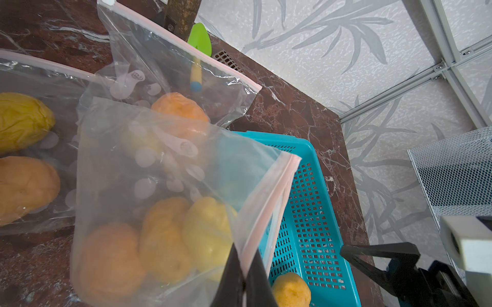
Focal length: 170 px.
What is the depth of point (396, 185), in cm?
66.1
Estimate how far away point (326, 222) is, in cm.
38.7
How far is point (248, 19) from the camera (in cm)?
49.8
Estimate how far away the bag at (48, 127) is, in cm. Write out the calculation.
Real size ≈ 22.2 cm
Edge pixels: (48, 61), (48, 230)
Size in pixels = 230 − 61 = 169 px
Distance = focal length × real size ÷ size in pixels = 170 × 22.2 ÷ 169 = 22.3 cm
